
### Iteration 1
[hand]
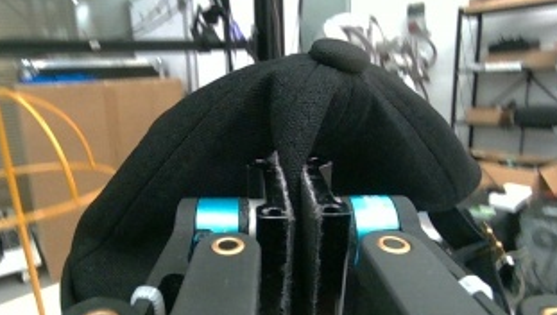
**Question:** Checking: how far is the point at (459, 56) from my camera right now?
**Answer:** about 297 centimetres

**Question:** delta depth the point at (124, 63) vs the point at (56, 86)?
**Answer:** about 44 centimetres

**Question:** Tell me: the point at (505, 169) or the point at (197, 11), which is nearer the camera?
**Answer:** the point at (197, 11)


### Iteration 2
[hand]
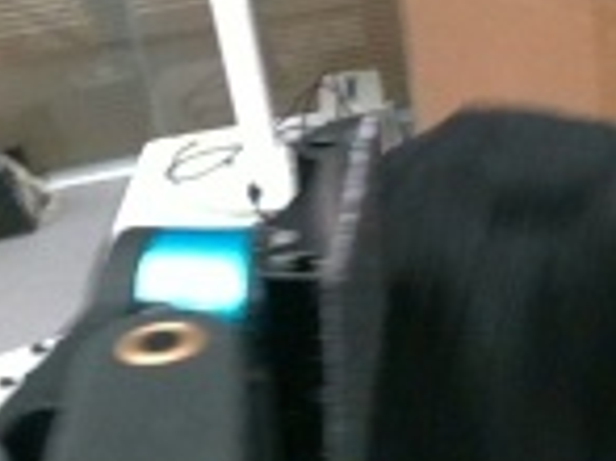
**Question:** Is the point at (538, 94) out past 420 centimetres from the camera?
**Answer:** nope

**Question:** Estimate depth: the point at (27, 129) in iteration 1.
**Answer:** about 157 centimetres

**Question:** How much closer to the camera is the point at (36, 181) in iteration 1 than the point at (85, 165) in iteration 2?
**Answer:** 110 centimetres

